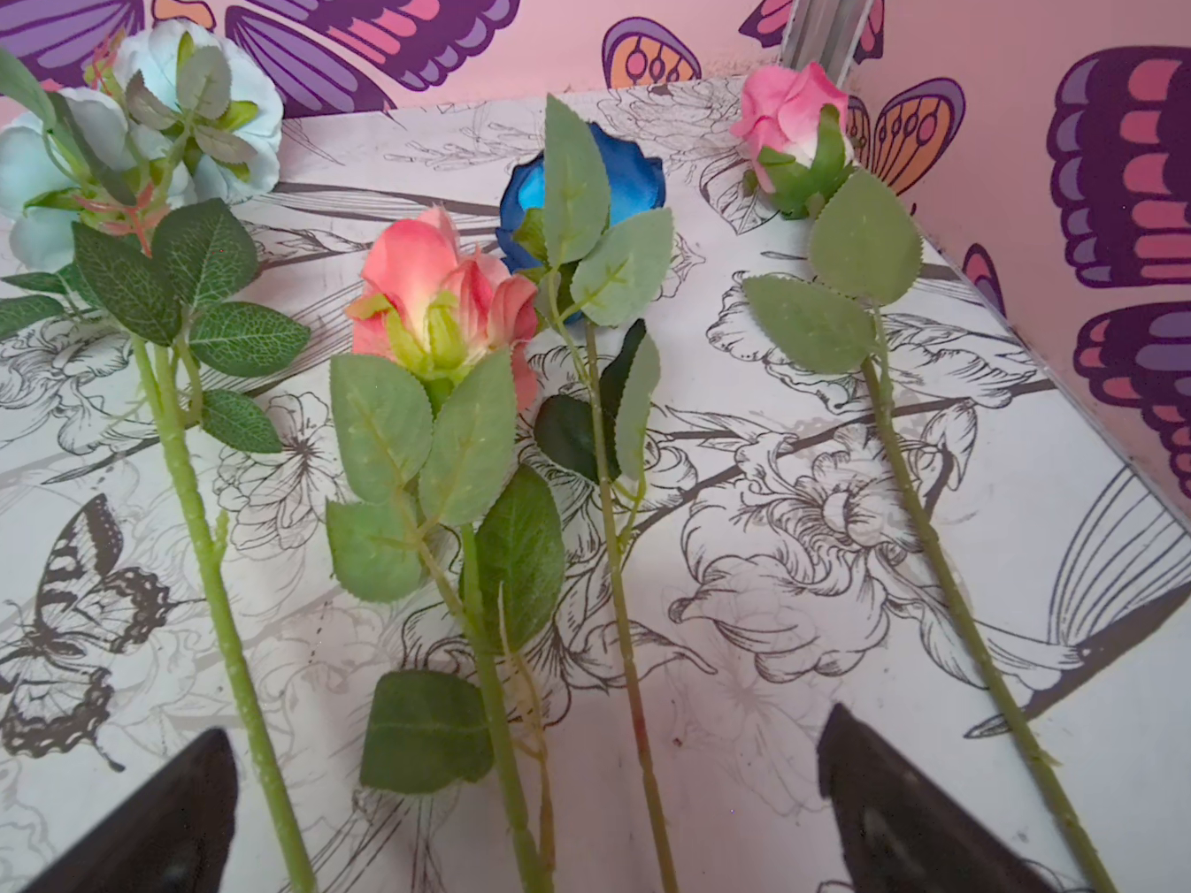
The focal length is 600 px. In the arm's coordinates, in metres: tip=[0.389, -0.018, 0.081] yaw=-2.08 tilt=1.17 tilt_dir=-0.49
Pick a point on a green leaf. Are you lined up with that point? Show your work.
Green leaf: pixel (424, 745)
Going straight down, the gripper lands at: (531, 824)
Gap right in the picture ≈ -0.026 m
Gap up in the picture ≈ 0.016 m
Picture right, in the arm's axes = (cos(yaw), sin(yaw)) = (cos(-2.08), sin(-2.08)) = (-0.487, -0.873)
Picture up, in the arm's axes = (-sin(yaw), cos(yaw)) = (0.873, -0.487)
Move = gap right × picture right + gap up × picture up = -0.026 × (-0.487, -0.873) + 0.016 × (0.873, -0.487) = (0.027, 0.015) m
Goal = tip + move = (0.389, -0.018) + (0.027, 0.015) = (0.416, -0.003) m
Distance to move = √(0.027² + 0.015²) = 0.031 m
Lined up (within 0.02 m)? 0.031 ≥ 0.02, so no
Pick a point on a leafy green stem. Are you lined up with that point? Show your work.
Leafy green stem: pixel (229, 630)
Going straight down, the gripper lands at: (531, 824)
Gap right in the picture ≈ -0.081 m
Gap up in the picture ≈ 0.042 m
Picture right, in the arm's axes = (cos(yaw), sin(yaw)) = (cos(-2.08), sin(-2.08)) = (-0.487, -0.873)
Picture up, in the arm's axes = (-sin(yaw), cos(yaw)) = (0.873, -0.487)
Move = gap right × picture right + gap up × picture up = -0.081 × (-0.487, -0.873) + 0.042 × (0.873, -0.487) = (0.076, 0.050) m
Goal = tip + move = (0.389, -0.018) + (0.076, 0.050) = (0.465, 0.032) m
Distance to move = √(0.076² + 0.050²) = 0.091 m
Lined up (within 0.02 m)? 0.091 ≥ 0.02, so no
